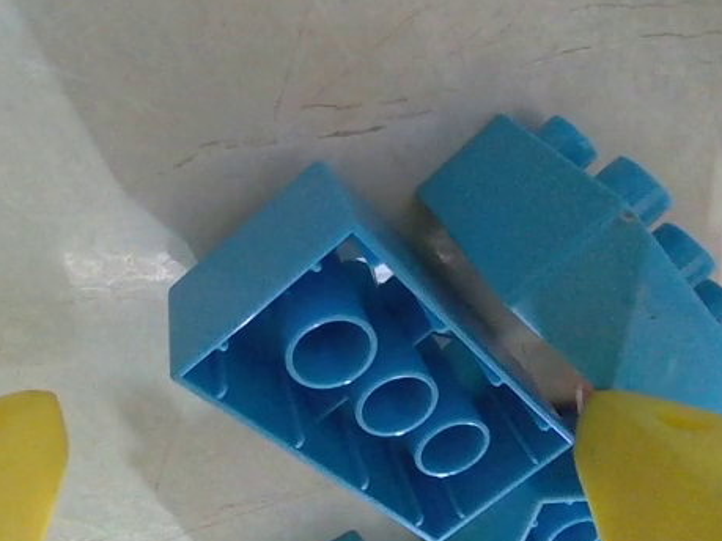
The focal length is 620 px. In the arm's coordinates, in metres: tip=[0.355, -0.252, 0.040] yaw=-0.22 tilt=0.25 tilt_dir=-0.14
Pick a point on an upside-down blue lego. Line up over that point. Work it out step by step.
Upside-down blue lego: pixel (373, 384)
Where the gripper would land: (320, 422)
Offset right in the picture ≈ 0.007 m
Offset up in the picture ≈ 0.008 m
Picture right, in the arm's axes = (cos(yaw), sin(yaw)) = (cos(-0.22), sin(-0.22)) = (0.976, -0.218)
Picture up, in the arm's axes = (-sin(yaw), cos(yaw)) = (0.218, 0.976)
Move = offset right × picture right + offset up × picture up = 0.007 × (0.976, -0.218) + 0.008 × (0.218, 0.976) = (0.009, 0.006) m
New position = tip + move = (0.355, -0.252) + (0.009, 0.006) = (0.364, -0.246) m
Length of the move = √(0.009² + 0.006²) = 0.011 m
Already lined up (within 0.02 m)? 0.011 < 0.02, so yes
